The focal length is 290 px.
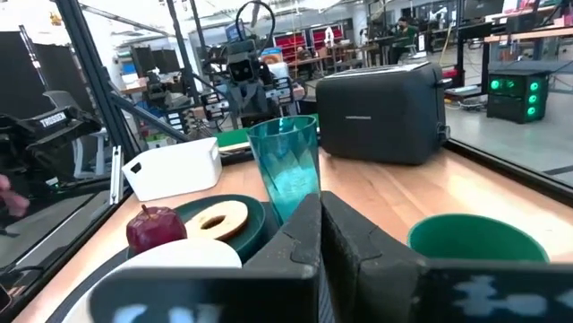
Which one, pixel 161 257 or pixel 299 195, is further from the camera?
pixel 299 195

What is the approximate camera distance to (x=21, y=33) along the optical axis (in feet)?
9.66

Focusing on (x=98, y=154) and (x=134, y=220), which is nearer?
(x=134, y=220)

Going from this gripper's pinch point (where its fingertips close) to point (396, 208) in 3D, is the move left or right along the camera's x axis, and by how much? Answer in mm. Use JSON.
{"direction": "right", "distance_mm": 153}

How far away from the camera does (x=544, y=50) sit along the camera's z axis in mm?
2924

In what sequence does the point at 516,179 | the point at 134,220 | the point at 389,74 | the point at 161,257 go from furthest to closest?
the point at 389,74 → the point at 516,179 → the point at 134,220 → the point at 161,257

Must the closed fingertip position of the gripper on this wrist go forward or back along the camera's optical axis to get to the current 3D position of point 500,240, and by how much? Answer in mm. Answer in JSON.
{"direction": "forward", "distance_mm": 113}

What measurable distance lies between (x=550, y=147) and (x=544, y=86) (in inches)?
34.61

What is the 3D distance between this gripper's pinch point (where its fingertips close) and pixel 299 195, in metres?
0.26

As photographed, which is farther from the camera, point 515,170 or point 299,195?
point 515,170

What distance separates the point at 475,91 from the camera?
12.404ft

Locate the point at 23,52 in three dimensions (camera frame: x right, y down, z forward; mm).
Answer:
(-2698, -1109, 2971)

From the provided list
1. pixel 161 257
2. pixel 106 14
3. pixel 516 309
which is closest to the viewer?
pixel 516 309

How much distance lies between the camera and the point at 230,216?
44.7cm

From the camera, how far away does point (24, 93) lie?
2.93 metres

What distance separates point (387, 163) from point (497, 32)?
3.84 meters

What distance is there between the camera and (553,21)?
2848 mm

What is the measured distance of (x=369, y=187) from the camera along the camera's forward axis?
50.7 cm

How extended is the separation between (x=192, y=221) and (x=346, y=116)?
0.36 meters

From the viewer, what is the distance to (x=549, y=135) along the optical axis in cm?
252.8

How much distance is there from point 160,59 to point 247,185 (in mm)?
4344

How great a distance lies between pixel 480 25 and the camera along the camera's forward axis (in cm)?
353.2

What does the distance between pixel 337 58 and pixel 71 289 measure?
16.494 feet

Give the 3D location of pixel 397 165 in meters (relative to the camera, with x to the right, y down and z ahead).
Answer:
(0.217, 0.010, 0.565)

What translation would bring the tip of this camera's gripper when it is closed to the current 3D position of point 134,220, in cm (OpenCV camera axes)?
(-19.2, 5.4, 24.0)

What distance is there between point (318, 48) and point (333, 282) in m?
5.19

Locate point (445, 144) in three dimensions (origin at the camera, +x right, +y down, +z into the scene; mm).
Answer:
(333, -32, 602)
